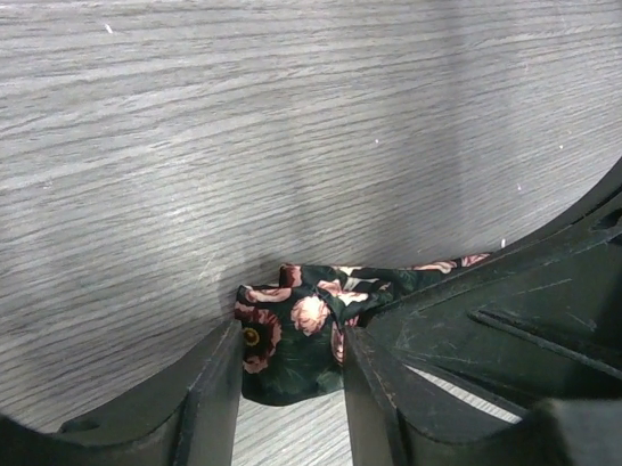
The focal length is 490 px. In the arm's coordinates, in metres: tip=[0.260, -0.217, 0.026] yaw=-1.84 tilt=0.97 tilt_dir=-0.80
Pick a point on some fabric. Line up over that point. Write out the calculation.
Fabric: pixel (293, 312)
Where the gripper would land: (285, 333)
Offset right in the image ~ 0.003 m
Offset up in the image ~ 0.007 m
Image right, in the arm's axes = (cos(yaw), sin(yaw)) = (cos(-1.84), sin(-1.84)) = (-0.266, -0.964)
Image up, in the arm's axes = (-sin(yaw), cos(yaw)) = (0.964, -0.266)
Move = offset right * image right + offset up * image up = 0.003 * (-0.266, -0.964) + 0.007 * (0.964, -0.266) = (0.006, -0.005) m
New position = tip + move = (0.260, -0.217) + (0.006, -0.005) = (0.266, -0.222) m
Distance to move = sqrt(0.006**2 + (-0.005)**2) = 0.008 m
Lined up already (within 0.02 m)? 0.008 < 0.02, so yes
